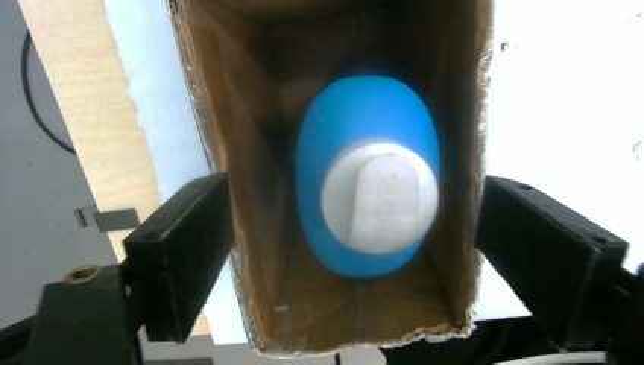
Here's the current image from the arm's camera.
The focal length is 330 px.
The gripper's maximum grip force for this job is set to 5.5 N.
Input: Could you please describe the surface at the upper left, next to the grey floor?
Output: A light wooden surface
Input: Could you estimate how far the point at (107, 130) is from the camera in inches?
Output: About 12 inches from the camera.
Input: The point at (495, 193) closer than 2 inches to the lens? Return a boolean.
Output: False
Input: What's the distance to the bottle near (365, 152) from the camera position in inches?
Output: The bottle near (365, 152) sits about 3 inches away.
Input: Estimate the camera's range to the point at (146, 134). Answer in inches.
Output: 11 inches.
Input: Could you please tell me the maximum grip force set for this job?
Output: 5.5 N
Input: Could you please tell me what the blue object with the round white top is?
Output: A bottle with a cap
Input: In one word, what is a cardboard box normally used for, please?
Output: Storage
